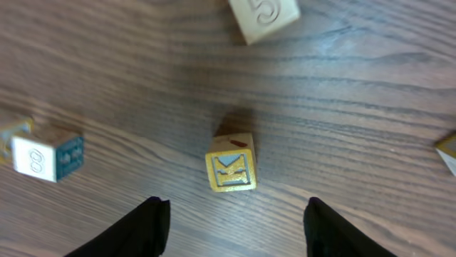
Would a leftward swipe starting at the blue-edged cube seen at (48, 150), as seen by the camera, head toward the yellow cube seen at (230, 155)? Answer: no
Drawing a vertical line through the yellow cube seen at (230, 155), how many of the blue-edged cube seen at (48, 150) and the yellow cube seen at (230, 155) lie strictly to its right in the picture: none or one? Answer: none
